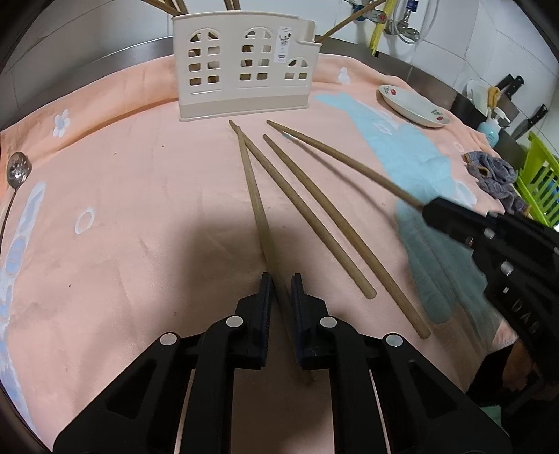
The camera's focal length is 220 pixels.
Operator: Tell me the distance from the viewpoint to the towel at (x=139, y=195).
[A] 10 in
[B] 4 in
[C] 6 in
[D] 2 in
Robot: [C]
Operator: Depth of the holder at (x=244, y=66) from the viewer?
[A] 8 in
[B] 16 in
[C] 4 in
[D] 32 in
Robot: [A]
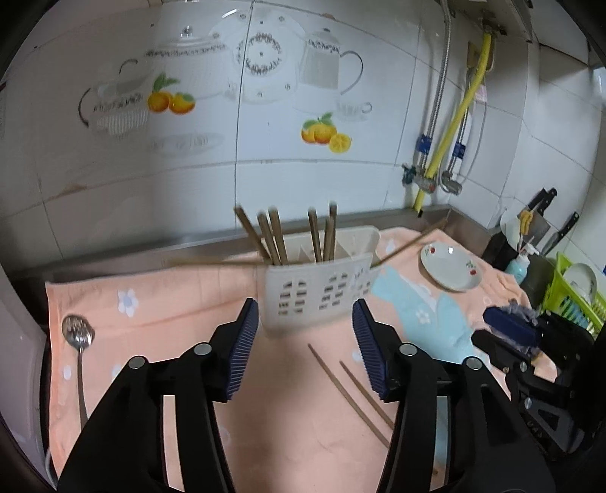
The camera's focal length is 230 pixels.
Operator: Tell me the distance from the viewpoint to the glossy ceramic plate at (x=451, y=267).
[A] 8 in
[B] 34 in
[C] 21 in
[D] 13 in
Robot: [C]
Operator: Depth of the white perforated plastic holder at (x=314, y=288) from the viewer?
[A] 25 in
[B] 12 in
[C] 6 in
Robot: [B]
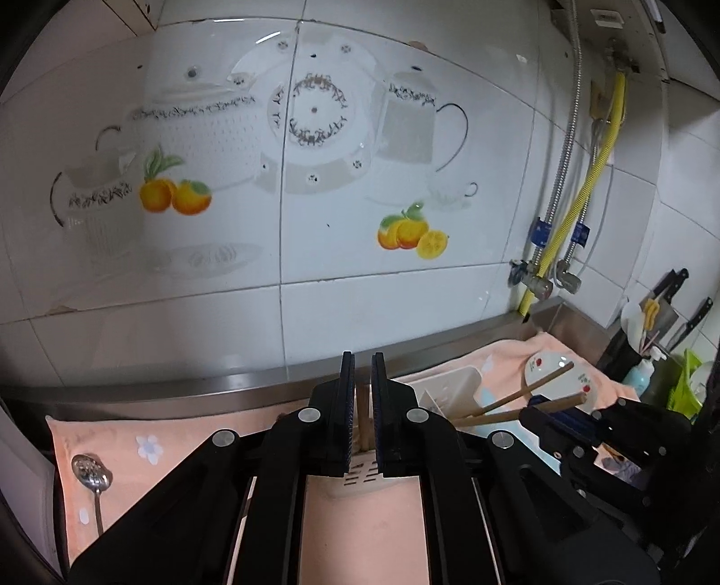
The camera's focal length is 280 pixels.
Operator: Tell me the distance from the viewpoint to the holder at (x=360, y=473).
[A] 3 in
[B] 16 in
[C] 5 in
[D] 9 in
Robot: [D]
Operator: Depth of point (x=498, y=284) from the viewer?
[A] 83 in
[B] 17 in
[C] 28 in
[D] 49 in
Robot: [B]
